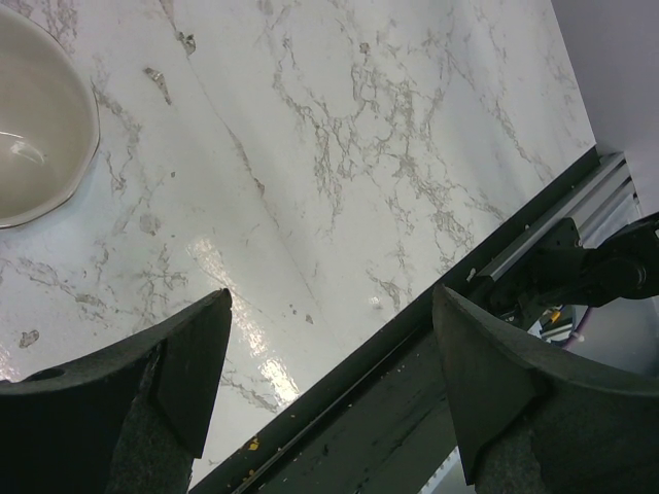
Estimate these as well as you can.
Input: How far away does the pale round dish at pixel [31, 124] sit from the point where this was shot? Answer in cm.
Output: about 22.5 centimeters
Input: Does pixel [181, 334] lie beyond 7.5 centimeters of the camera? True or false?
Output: true
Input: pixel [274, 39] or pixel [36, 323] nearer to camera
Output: pixel [36, 323]
